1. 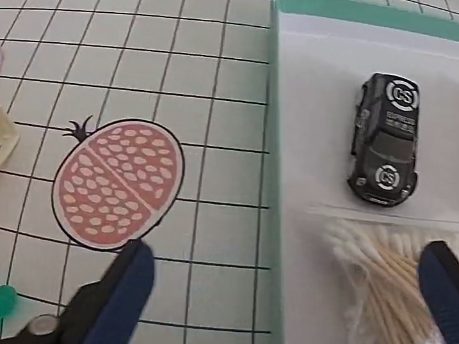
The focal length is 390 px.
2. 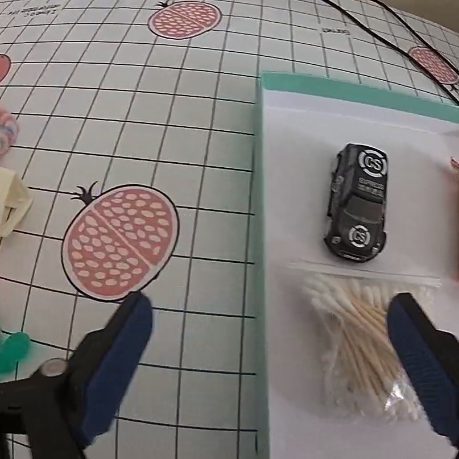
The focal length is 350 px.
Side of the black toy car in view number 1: right.
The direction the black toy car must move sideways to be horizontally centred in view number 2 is left.
